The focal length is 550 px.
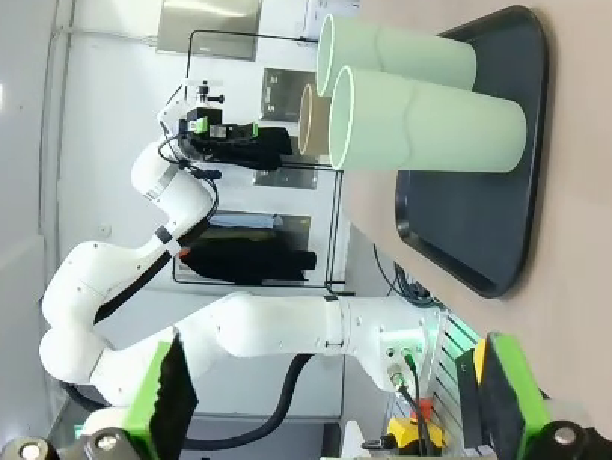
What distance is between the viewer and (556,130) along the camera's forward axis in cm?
39.4

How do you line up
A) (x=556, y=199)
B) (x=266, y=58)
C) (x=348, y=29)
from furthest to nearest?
1. (x=266, y=58)
2. (x=348, y=29)
3. (x=556, y=199)

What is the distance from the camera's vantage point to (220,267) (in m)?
4.055

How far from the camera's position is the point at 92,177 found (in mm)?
4168

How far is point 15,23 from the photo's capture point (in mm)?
3019

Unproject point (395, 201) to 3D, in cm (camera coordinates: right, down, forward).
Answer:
(12.3, -3.9, 74.6)

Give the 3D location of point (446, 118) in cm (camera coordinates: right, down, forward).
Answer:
(11.2, -8.8, 42.0)

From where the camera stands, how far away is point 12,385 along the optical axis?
11.128ft

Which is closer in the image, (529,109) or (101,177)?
(529,109)

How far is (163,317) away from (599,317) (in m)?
4.302

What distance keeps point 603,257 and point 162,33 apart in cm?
432.0

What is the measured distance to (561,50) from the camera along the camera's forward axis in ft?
1.257

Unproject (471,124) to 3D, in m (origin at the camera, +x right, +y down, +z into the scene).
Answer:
(0.134, -0.085, 0.426)

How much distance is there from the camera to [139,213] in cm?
423.9

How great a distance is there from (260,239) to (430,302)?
121.38 inches

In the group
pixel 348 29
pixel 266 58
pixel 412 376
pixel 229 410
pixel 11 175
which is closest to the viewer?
pixel 348 29

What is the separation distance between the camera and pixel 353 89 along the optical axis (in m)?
0.400

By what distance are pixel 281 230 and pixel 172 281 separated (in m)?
1.005

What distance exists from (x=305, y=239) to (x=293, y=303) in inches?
126.21

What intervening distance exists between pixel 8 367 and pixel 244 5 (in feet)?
10.779

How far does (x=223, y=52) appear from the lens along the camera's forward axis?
13.701 ft

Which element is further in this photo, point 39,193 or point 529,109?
point 39,193

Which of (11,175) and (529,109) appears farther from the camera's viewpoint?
(11,175)
